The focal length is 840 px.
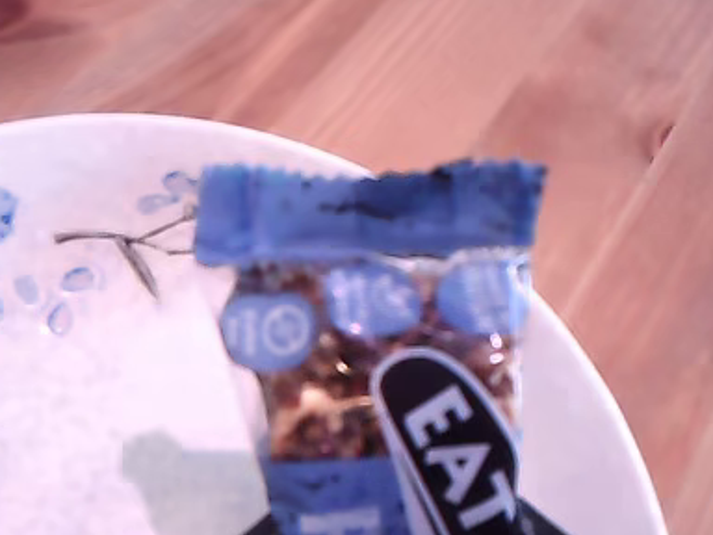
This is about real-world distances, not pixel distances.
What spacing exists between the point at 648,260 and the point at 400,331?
0.494 feet

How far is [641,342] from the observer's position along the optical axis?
221 millimetres

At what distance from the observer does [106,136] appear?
0.18 m

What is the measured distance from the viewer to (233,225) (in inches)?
4.26

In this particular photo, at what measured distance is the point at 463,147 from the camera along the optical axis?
24.0cm

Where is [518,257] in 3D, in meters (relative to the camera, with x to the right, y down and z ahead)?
(0.020, -0.001, 0.105)

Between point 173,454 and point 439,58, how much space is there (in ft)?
0.47

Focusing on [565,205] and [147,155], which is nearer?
[147,155]

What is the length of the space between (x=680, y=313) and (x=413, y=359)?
14.8cm

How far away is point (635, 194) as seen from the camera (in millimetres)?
244

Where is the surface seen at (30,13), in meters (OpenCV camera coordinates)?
(-0.086, -0.066, 0.231)

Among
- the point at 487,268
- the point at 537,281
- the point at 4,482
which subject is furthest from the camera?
the point at 537,281

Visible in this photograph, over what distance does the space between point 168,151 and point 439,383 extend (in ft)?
0.32

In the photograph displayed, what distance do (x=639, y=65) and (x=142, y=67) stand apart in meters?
0.15

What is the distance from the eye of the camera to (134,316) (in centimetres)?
18.3

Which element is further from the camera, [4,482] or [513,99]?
[513,99]

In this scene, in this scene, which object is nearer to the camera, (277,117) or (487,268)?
(487,268)

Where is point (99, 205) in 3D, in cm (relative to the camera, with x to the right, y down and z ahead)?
(-5.4, -1.3, 17.9)

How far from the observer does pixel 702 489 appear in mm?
205

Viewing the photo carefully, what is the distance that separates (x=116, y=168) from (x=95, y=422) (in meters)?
0.05

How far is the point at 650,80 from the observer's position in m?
0.27

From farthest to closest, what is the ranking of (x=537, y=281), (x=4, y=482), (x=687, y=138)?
(x=687, y=138)
(x=537, y=281)
(x=4, y=482)

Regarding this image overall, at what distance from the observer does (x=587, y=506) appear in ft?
0.55
